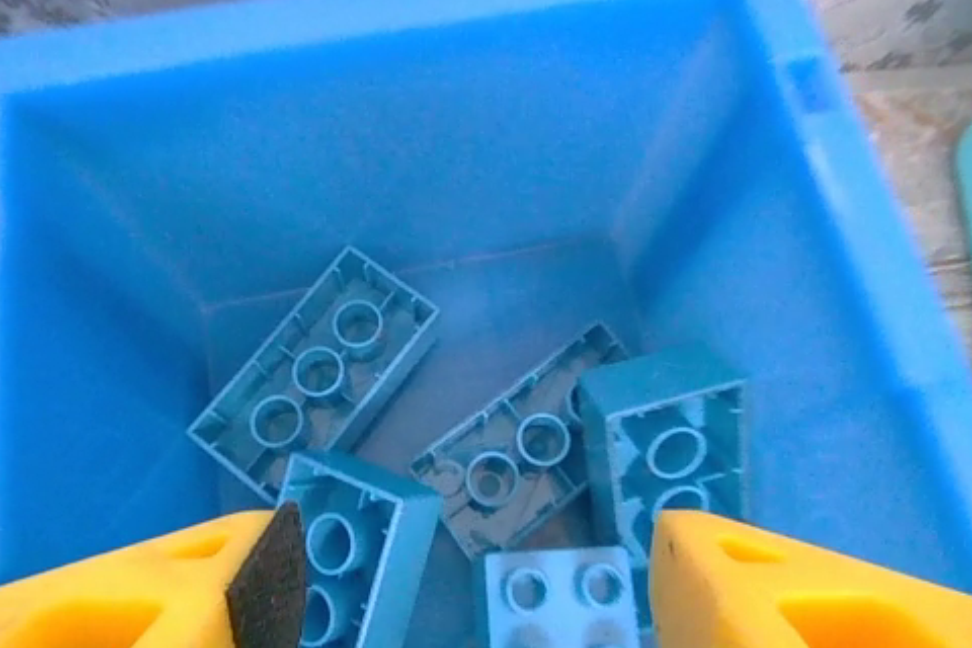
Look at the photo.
**which direction does the blue tray at <71, 223> have to move sideways to be centered in the pic?**
right

**Which way, left or right, should the blue tray at <71, 223> be dragged across the image to reach the light blue lego at <355, 337>?**
right

**Picture-wise, is the blue tray at <71, 223> up or down from the light blue lego at <355, 337>?**
up

**Can you tell me if the light blue lego at <355, 337> is too wide for a gripper that opens to 3 in? Write 1 for yes and 0 for no.**
0

